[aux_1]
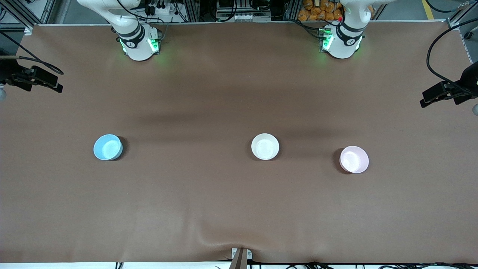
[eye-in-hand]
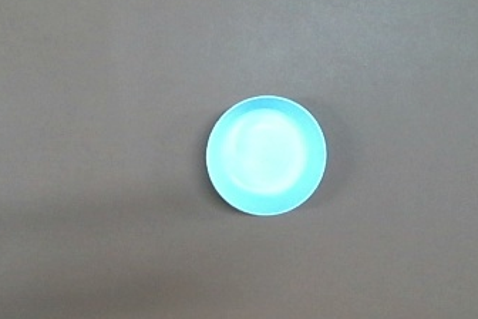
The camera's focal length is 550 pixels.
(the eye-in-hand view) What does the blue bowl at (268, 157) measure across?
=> 12.6 centimeters
